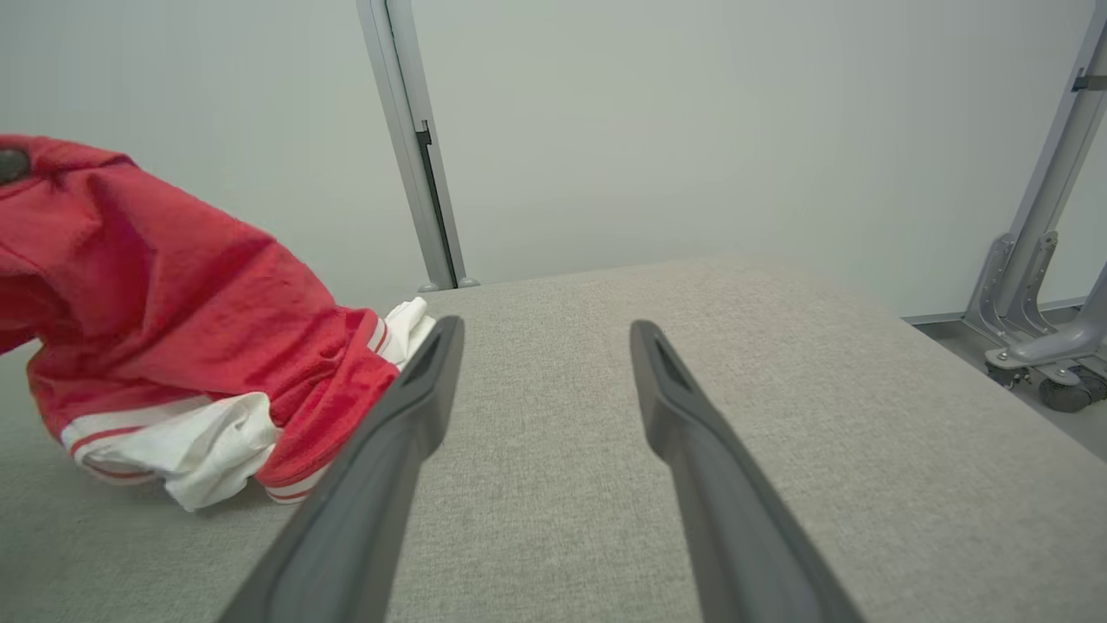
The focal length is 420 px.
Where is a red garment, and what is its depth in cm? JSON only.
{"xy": [175, 308], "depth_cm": 20.4}
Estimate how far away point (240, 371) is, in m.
0.213
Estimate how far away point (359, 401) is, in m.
0.224
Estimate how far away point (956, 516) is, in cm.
18.1
